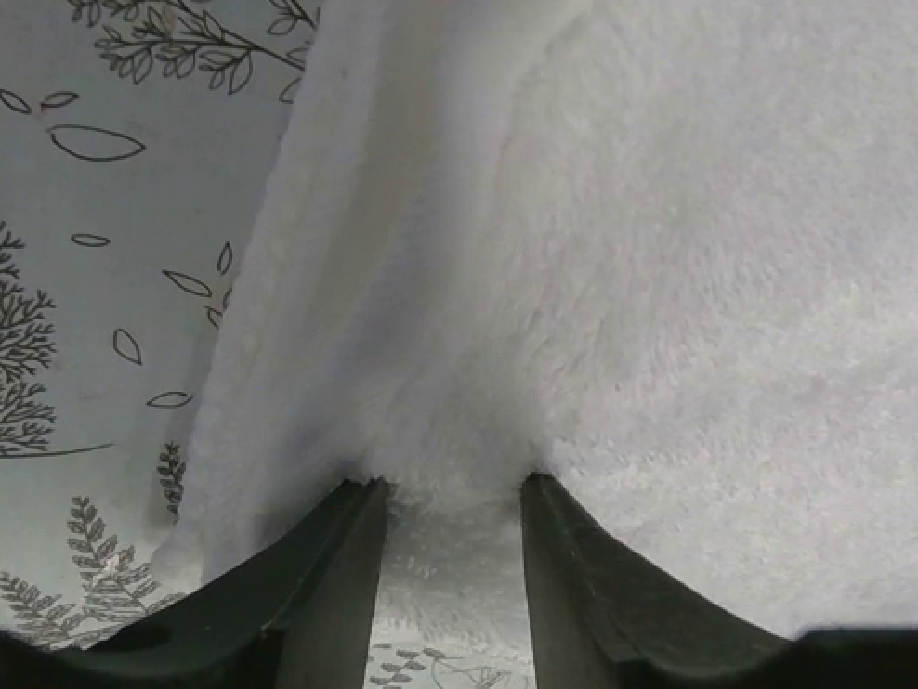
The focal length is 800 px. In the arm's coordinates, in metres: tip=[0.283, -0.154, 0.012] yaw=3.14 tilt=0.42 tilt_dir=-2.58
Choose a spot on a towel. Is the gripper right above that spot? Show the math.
Towel: at (751, 233)
Going straight down, the gripper lands at: (447, 480)
Offset right in the image ~ 0.056 m
Offset up in the image ~ 0.042 m
Image right, in the arm's axes = (cos(yaw), sin(yaw)) = (cos(3.14), sin(3.14)) = (-1.000, 0.002)
Image up, in the arm's axes = (-sin(yaw), cos(yaw)) = (-0.002, -1.000)
Move = offset right * image right + offset up * image up = 0.056 * (-1.000, 0.002) + 0.042 * (-0.002, -1.000) = (-0.056, -0.042) m
Target = tip + move = (0.283, -0.154) + (-0.056, -0.042) = (0.227, -0.196) m
Distance to move = sqrt((-0.056)**2 + (-0.042)**2) = 0.070 m
Lined up (within 0.02 m)? 0.070 >= 0.02, so no
